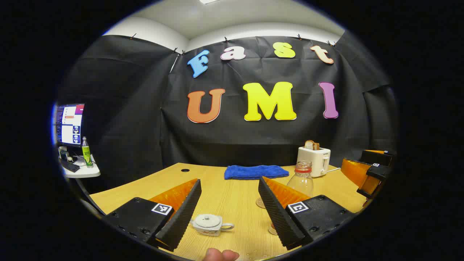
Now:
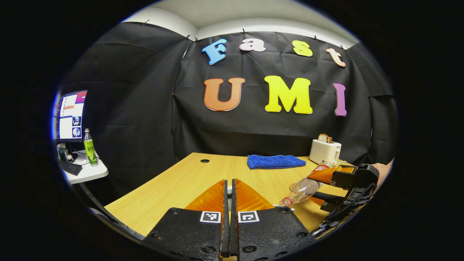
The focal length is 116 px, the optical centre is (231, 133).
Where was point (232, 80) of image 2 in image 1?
[213, 92]
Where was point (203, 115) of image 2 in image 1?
[186, 128]
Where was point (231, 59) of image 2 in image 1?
[213, 70]
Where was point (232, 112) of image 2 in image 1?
[213, 123]
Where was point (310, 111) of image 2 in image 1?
[294, 117]
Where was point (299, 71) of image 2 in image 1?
[281, 74]
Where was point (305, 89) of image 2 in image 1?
[287, 93]
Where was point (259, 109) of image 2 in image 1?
[238, 119]
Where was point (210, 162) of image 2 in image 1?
[189, 171]
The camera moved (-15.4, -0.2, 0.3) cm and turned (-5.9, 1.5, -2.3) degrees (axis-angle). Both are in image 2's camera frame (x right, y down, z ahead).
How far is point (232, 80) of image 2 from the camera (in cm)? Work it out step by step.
In image 1: (213, 92)
Lens distortion: too large to triangulate
Depth by eye ≈ 80.1 cm
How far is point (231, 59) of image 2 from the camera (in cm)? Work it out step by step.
In image 1: (213, 70)
Lens distortion: too large to triangulate
Depth by eye ≈ 80.1 cm
